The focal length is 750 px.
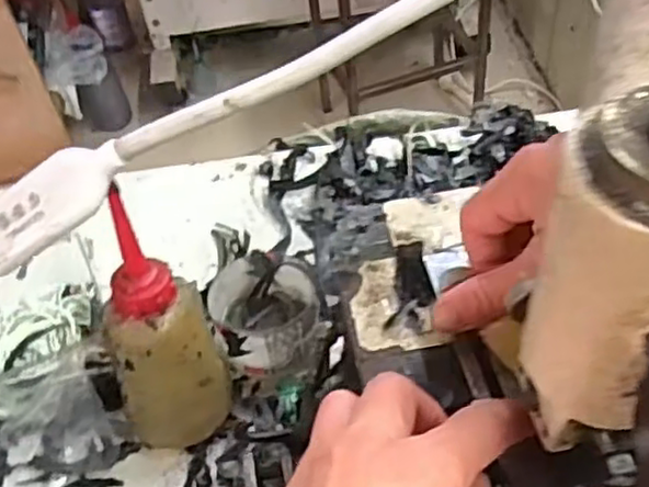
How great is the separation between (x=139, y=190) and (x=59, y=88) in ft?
3.78

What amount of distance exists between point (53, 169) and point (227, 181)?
0.32 m

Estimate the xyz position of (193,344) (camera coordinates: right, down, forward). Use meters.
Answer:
(-0.073, 0.056, 0.418)

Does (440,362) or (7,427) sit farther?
(7,427)

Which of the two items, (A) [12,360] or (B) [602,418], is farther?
(A) [12,360]

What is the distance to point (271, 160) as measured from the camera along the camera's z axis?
610 mm

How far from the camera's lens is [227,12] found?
5.798 feet

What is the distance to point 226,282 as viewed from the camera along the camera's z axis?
1.621ft

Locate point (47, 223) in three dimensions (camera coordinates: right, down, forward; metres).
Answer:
(-0.107, -0.008, 0.292)

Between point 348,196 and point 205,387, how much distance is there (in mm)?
199

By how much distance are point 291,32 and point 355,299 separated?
162.3 cm

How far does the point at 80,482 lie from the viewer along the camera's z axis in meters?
0.45

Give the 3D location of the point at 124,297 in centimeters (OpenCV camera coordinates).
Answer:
(-10.3, 2.8, 38.9)

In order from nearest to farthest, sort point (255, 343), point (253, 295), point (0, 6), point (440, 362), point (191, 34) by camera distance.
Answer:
point (440, 362)
point (255, 343)
point (253, 295)
point (0, 6)
point (191, 34)

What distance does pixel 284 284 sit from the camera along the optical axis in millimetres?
517

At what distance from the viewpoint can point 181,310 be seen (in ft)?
1.33

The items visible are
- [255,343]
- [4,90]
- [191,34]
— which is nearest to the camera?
[255,343]

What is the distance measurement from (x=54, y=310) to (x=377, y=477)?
1.135 ft

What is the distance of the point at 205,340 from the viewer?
1.408ft

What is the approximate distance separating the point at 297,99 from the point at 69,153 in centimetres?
150.9

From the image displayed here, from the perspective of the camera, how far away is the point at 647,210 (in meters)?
0.16

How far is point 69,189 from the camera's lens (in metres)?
0.29

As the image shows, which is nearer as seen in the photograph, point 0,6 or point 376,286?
point 376,286
